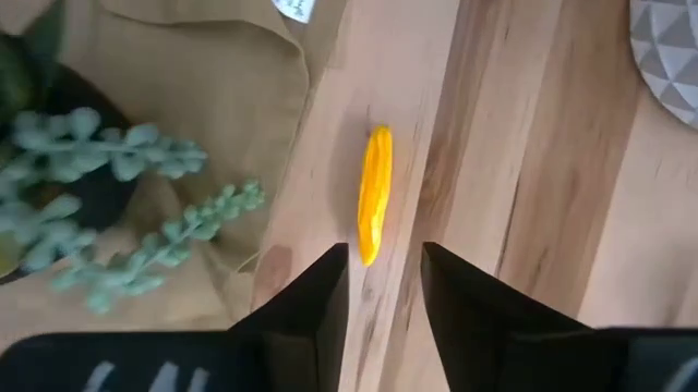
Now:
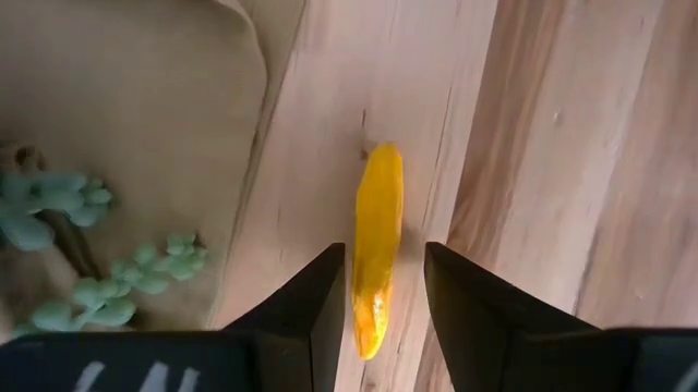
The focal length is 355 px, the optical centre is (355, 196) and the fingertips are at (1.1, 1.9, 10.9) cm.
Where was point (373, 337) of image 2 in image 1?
[371, 246]
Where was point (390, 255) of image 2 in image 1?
[383, 195]
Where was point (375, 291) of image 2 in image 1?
[373, 215]
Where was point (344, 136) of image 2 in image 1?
[355, 122]
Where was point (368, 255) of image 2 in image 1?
[369, 195]
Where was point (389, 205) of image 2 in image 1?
[383, 165]
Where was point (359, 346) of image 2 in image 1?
[362, 256]
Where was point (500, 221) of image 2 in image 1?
[454, 177]
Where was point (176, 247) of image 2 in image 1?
[248, 185]
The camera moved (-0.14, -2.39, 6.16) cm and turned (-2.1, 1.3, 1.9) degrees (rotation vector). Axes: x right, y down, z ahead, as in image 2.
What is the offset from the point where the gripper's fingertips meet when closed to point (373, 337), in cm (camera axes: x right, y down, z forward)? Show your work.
Match in image 1: (371, 246)
Lens distortion: small
Without the rotation = (371, 246) rotated by (2.1, -1.3, -1.9) degrees = (364, 232)
Shift in y = 232 − 337 = -105 px
Pixels from centre = 232 − 196 = 36 px
Depth = (focal length × move down − pixels from centre × move ahead) / shift = (355 × (-2.39) − 36 × 6.16) / (-105) = (-848.45 − 221.76) / (-105) = -1070.21 / (-105) = 10.2 cm
Right of the camera = (x − centre x) × depth / focal length = (373 − 355) × 10.2 / 355 = 0.5 cm
Down from the camera = (y − centre y) × depth / focal length = (337 − 196) × 10.2 / 355 = 4.1 cm
From the fingertips = (right, down, depth) − fingertips = (0.5, 4.1, 10.2) − (1.1, 1.9, 10.9) = (-0.6, 2.2, -0.7) cm
Between the fingers? no
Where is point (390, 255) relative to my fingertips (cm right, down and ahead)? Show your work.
Match in image 1: (383, 195)
Lens distortion: small
Without the rotation = (383, 195) rotated by (2.1, -1.3, -1.9) degrees = (375, 181)
Shift in y = 181 − 255 = -74 px
Pixels from centre = 181 − 196 = -15 px
Depth = (focal length × move down − pixels from centre × move ahead) / shift = (355 × (-2.39) − (-15) × 6.16) / (-74) = (-848.45 − (-92.4)) / (-74) = -756.05 / (-74) = 10.2 cm
Right of the camera = (x − centre x) × depth / focal length = (390 − 355) × 10.2 / 355 = 1.0 cm
Down from the camera = (y − centre y) × depth / focal length = (255 − 196) × 10.2 / 355 = 1.7 cm
From the fingertips = (right, down, depth) − fingertips = (1.0, 1.7, 10.2) − (1.1, 1.9, 10.9) = (-0.1, -0.2, -0.7) cm
Between the fingers? yes
